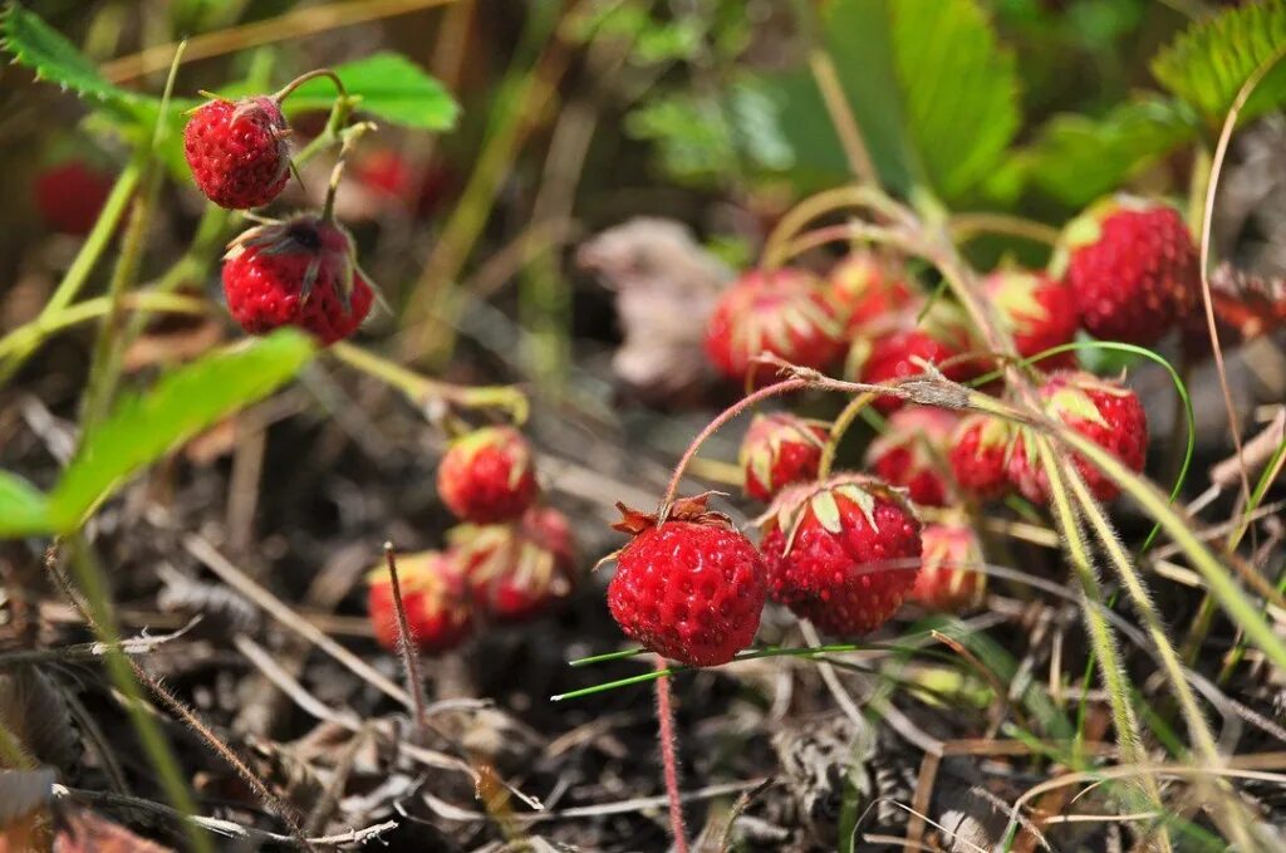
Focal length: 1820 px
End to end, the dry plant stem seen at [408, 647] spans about 19 millimetres.
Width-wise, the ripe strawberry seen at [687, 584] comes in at 13 millimetres.
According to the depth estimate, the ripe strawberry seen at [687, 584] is 156 millimetres from the camera.
